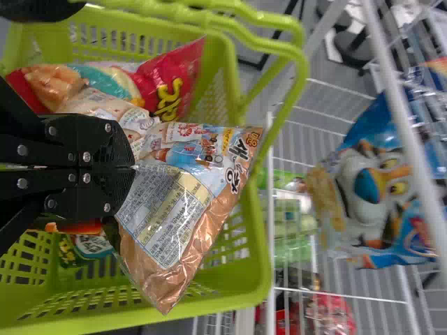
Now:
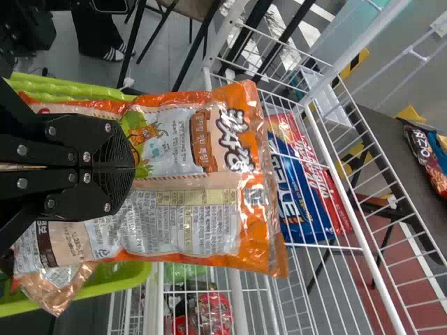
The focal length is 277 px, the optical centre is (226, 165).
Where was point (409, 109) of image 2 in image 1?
out of view
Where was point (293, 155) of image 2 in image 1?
out of view
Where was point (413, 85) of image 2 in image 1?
out of view
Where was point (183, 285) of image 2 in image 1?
[282, 272]
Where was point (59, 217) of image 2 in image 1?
on the gripper
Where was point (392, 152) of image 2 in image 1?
out of view
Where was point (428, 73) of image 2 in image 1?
out of view
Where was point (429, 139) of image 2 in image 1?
out of view
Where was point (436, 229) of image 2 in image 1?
out of view
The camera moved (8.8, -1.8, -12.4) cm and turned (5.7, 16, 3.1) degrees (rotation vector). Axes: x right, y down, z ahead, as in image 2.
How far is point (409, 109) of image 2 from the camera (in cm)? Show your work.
Match in image 1: out of view, so can't triangulate
Depth ≈ 157.4 cm
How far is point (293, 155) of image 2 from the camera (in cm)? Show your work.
Match in image 1: out of view, so can't triangulate
Depth ≈ 53.0 cm
